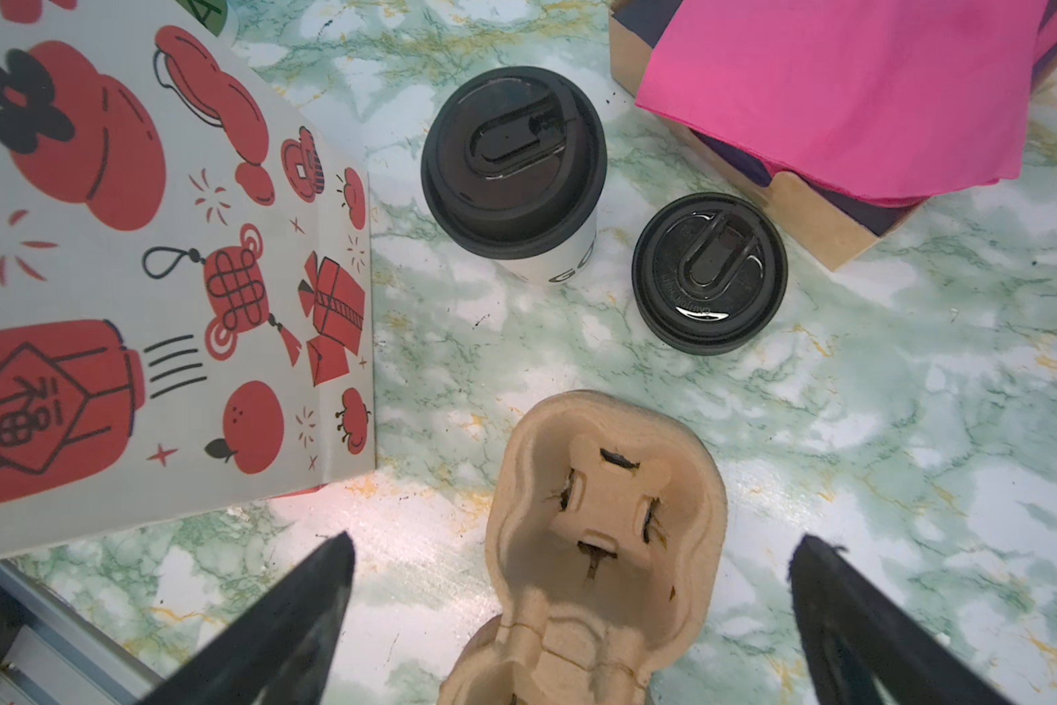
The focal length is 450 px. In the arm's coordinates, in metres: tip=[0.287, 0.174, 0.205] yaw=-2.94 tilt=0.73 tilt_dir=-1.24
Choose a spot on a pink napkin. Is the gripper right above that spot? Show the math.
Pink napkin: pixel (844, 53)
Spot straight below the gripper: (598, 479)
Error right in the image ~ 0.145 m
Error up in the image ~ 0.216 m
Image right, in the arm's axes = (cos(yaw), sin(yaw)) = (cos(-2.94), sin(-2.94)) = (-0.980, -0.200)
Image up, in the arm's axes = (-sin(yaw), cos(yaw)) = (0.200, -0.980)
Move = error right * image right + error up * image up = 0.145 * (-0.980, -0.200) + 0.216 * (0.200, -0.980) = (-0.099, -0.241) m
Goal = tip + move = (0.287, 0.174) + (-0.099, -0.241) = (0.188, -0.067) m
Distance to move = sqrt((-0.099)**2 + (-0.241)**2) = 0.261 m
Lined up (within 0.02 m)? 0.261 >= 0.02, so no
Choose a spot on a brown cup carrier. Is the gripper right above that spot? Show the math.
Brown cup carrier: pixel (606, 522)
Spot straight below the gripper: (598, 479)
Error right in the image ~ 0.004 m
Error up in the image ~ -0.020 m
Image right, in the arm's axes = (cos(yaw), sin(yaw)) = (cos(-2.94), sin(-2.94)) = (-0.980, -0.200)
Image up, in the arm's axes = (-sin(yaw), cos(yaw)) = (0.200, -0.980)
Move = error right * image right + error up * image up = 0.004 * (-0.980, -0.200) + (-0.020) * (0.200, -0.980) = (-0.008, 0.019) m
Goal = tip + move = (0.287, 0.174) + (-0.008, 0.019) = (0.279, 0.193) m
Distance to move = sqrt((-0.008)**2 + 0.019**2) = 0.021 m
Lined up (within 0.02 m)? 0.021 >= 0.02, so no
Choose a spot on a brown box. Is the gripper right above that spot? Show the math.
Brown box: pixel (822, 227)
Spot straight below the gripper: (598, 479)
Error right in the image ~ 0.130 m
Error up in the image ~ 0.128 m
Image right, in the arm's axes = (cos(yaw), sin(yaw)) = (cos(-2.94), sin(-2.94)) = (-0.980, -0.200)
Image up, in the arm's axes = (-sin(yaw), cos(yaw)) = (0.200, -0.980)
Move = error right * image right + error up * image up = 0.130 * (-0.980, -0.200) + 0.128 * (0.200, -0.980) = (-0.102, -0.151) m
Goal = tip + move = (0.287, 0.174) + (-0.102, -0.151) = (0.185, 0.023) m
Distance to move = sqrt((-0.102)**2 + (-0.151)**2) = 0.182 m
Lined up (within 0.02 m)? 0.182 >= 0.02, so no
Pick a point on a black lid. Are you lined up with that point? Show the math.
Black lid: pixel (709, 260)
Spot straight below the gripper: (598, 479)
Error right in the image ~ 0.065 m
Error up in the image ~ 0.110 m
Image right, in the arm's axes = (cos(yaw), sin(yaw)) = (cos(-2.94), sin(-2.94)) = (-0.980, -0.200)
Image up, in the arm's axes = (-sin(yaw), cos(yaw)) = (0.200, -0.980)
Move = error right * image right + error up * image up = 0.065 * (-0.980, -0.200) + 0.110 * (0.200, -0.980) = (-0.042, -0.121) m
Goal = tip + move = (0.287, 0.174) + (-0.042, -0.121) = (0.245, 0.053) m
Distance to move = sqrt((-0.042)**2 + (-0.121)**2) = 0.128 m
Lined up (within 0.02 m)? 0.128 >= 0.02, so no
